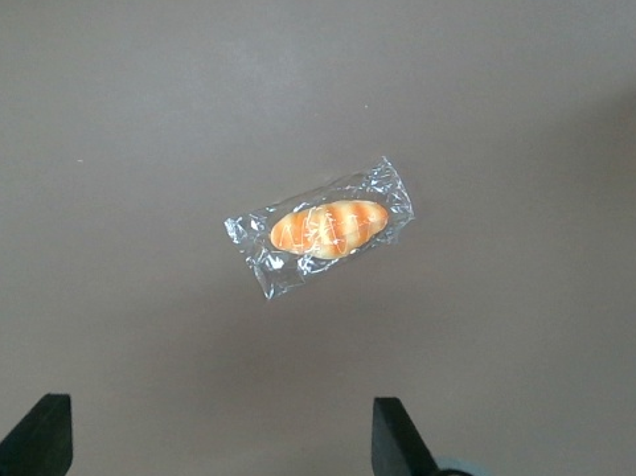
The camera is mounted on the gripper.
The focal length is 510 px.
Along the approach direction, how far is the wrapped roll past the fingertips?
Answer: 42.0 centimetres
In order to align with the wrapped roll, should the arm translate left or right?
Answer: right
